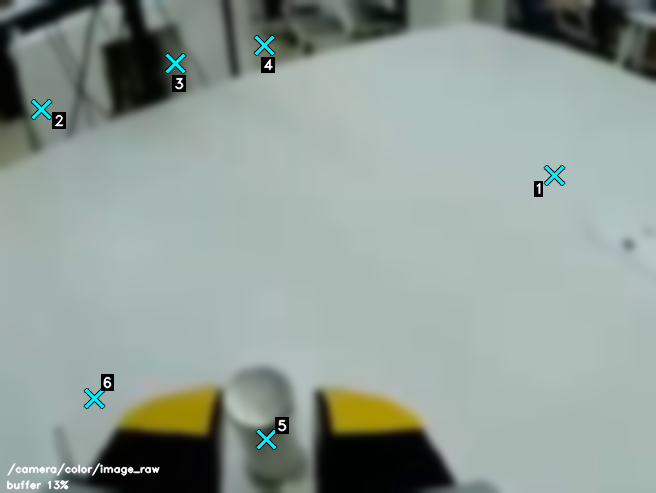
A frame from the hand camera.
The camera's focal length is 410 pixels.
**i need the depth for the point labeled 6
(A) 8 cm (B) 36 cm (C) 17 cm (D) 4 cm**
C

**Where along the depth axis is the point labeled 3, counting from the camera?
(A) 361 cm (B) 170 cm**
B

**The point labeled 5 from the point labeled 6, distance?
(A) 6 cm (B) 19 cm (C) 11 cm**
C

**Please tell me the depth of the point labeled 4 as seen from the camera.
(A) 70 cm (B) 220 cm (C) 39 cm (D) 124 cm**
B

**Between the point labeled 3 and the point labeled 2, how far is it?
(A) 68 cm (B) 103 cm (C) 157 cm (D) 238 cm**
A

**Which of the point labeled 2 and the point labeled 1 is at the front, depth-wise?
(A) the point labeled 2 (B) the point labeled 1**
B

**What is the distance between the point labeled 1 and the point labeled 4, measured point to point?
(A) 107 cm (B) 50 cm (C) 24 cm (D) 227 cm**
D

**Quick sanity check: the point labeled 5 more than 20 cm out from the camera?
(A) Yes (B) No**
B

